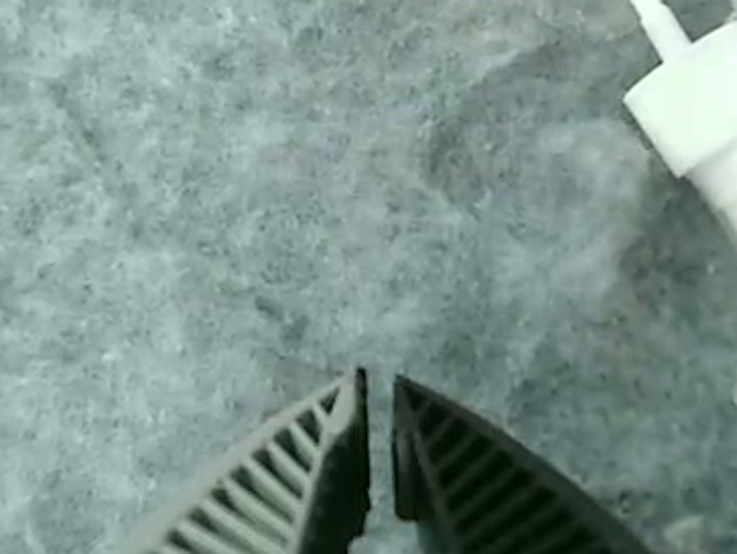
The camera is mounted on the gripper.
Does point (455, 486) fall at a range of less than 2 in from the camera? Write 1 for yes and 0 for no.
0
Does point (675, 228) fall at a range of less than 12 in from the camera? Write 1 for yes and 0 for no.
1
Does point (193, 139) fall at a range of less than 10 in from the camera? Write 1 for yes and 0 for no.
1
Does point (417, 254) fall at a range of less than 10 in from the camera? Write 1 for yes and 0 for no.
1
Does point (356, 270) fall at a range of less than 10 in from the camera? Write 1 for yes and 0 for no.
1
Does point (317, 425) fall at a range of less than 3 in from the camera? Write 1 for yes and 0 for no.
0
